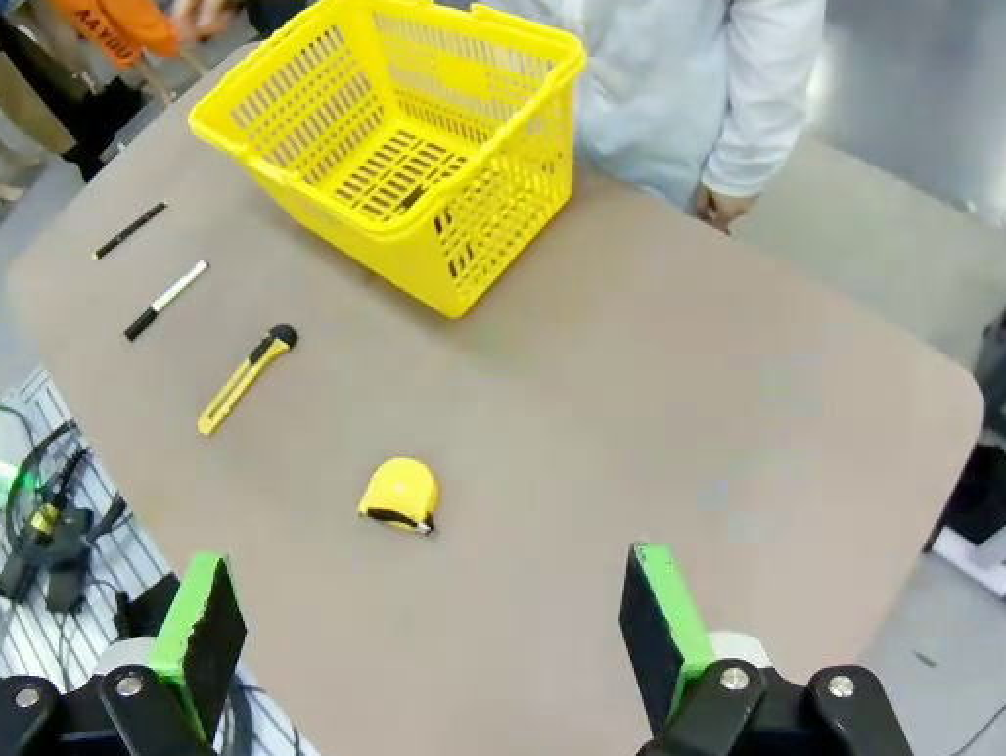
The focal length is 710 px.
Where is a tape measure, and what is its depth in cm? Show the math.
Pixel: (400, 494)
Edges: (370, 481), (437, 503)
Size in the image = sqrt((437 - 370)^2 + (503 - 481)^2) = 71 px
Real size: about 6.1 cm
Depth = focal length * real size / size in the image = 710 * 6.1 / 71 = 61.0 cm
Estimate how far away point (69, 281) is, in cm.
93.0
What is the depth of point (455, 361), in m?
0.67
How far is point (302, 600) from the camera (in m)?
0.58
